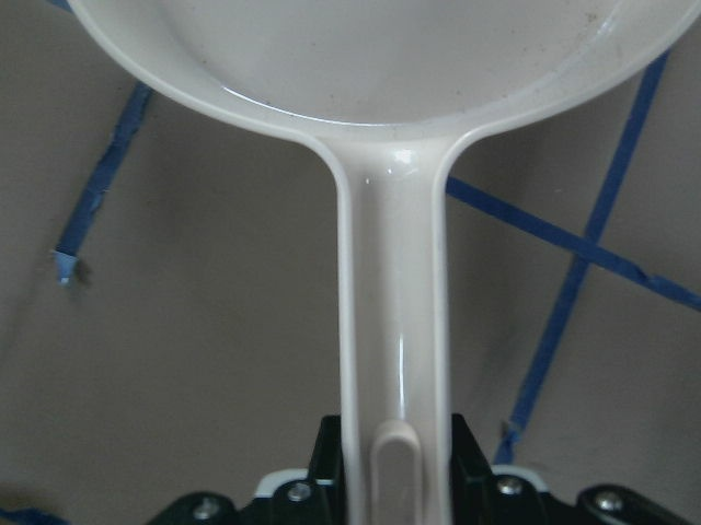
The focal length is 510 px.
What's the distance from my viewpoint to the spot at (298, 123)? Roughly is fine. It's about 170mm away.
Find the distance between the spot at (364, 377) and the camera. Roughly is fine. Depth: 142mm.
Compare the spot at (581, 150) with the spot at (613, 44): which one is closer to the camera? The spot at (613, 44), I think.
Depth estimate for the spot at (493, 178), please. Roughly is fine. That's 272mm.
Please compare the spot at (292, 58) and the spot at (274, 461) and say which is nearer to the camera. Pretty sure it's the spot at (292, 58).
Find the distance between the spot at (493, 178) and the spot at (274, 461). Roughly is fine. That's roughly 186mm.
